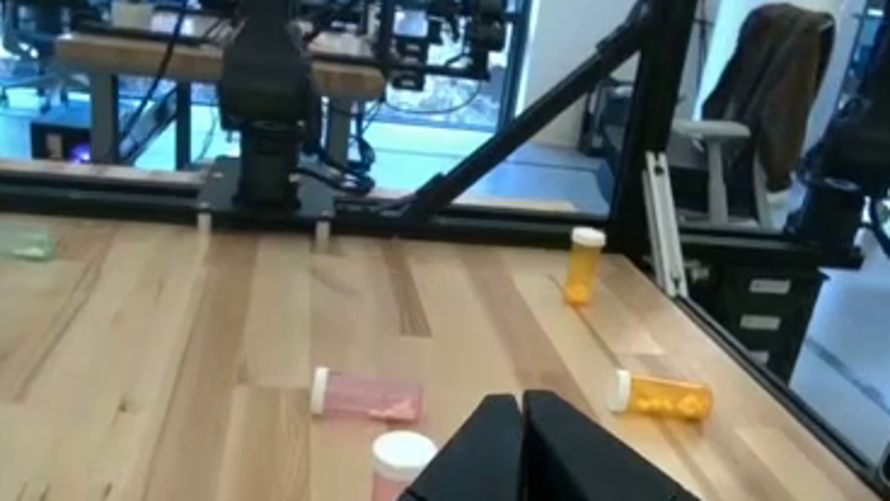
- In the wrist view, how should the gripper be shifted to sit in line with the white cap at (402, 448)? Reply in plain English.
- Before approaching the white cap at (402, 448), the arm must first move 1.1 inches left and 4.6 inches down.
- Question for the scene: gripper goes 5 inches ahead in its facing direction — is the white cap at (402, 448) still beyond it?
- Yes
